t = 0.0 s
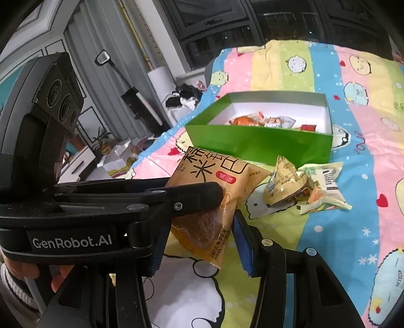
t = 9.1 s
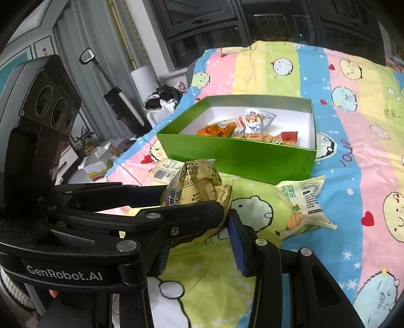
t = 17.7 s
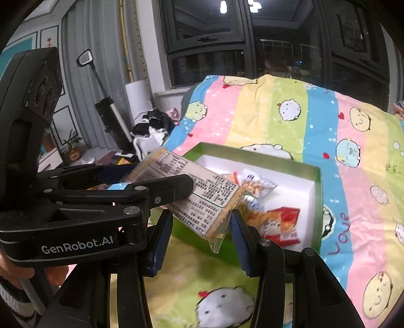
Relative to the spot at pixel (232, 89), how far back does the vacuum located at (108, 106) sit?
around 20.0in

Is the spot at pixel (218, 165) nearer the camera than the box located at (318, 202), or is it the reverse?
the box located at (318, 202)

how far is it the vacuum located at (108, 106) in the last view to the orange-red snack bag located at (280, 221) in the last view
around 51.9in

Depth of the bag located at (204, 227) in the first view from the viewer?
around 4.2in

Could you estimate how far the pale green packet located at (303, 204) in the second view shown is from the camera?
around 5.4in

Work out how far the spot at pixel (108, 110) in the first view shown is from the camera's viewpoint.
around 70.4in

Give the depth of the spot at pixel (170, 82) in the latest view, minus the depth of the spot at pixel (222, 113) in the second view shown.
29.8in

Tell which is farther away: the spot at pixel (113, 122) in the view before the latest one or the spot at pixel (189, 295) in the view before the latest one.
the spot at pixel (113, 122) in the view before the latest one

